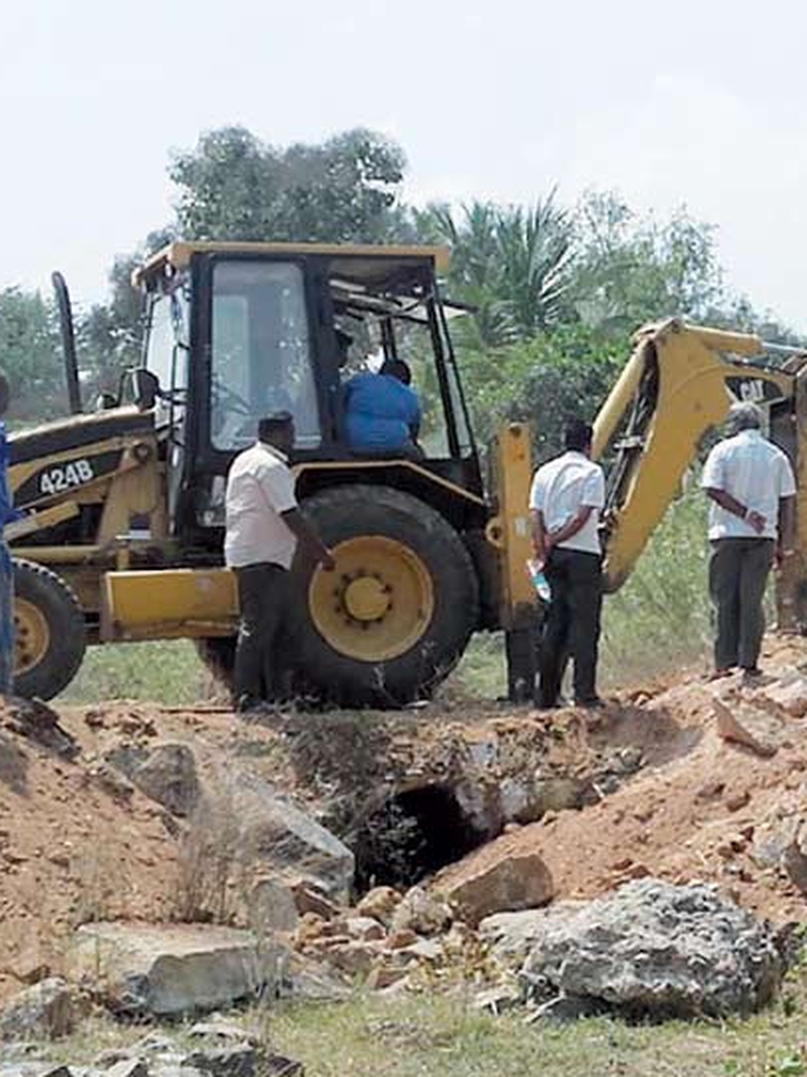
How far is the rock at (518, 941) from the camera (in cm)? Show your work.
Opposite edges: (478, 927), (548, 926)
Real size ≈ 25.1 cm
Size in the image = √((548 - 478)² + (927 - 926)²) = 70 px
Focal length ≈ 2000 px
Depth = focal length · real size / size in the image = 2000 · 25.1 / 70 = 717.1 cm
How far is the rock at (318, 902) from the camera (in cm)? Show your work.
Opposite edges: (300, 880), (329, 920)
Real size ≈ 18.9 cm
Size in the image = √((329 - 300)² + (920 - 880)²) = 49 px
Depth = focal length · real size / size in the image = 2000 · 18.9 / 49 = 771.4 cm
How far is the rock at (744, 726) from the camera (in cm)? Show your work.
Opposite edges: (712, 717), (779, 745)
Real size ≈ 32.0 cm
Size in the image = √((779 - 712)² + (745 - 717)²) = 73 px
Depth = focal length · real size / size in the image = 2000 · 32.0 / 73 = 876.7 cm
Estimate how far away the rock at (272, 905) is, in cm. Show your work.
Opposite edges: (271, 877), (271, 933)
Real size ≈ 20.9 cm
Size in the image = 933 - 877 = 56 px
Depth = focal length · real size / size in the image = 2000 · 20.9 / 56 = 746.4 cm
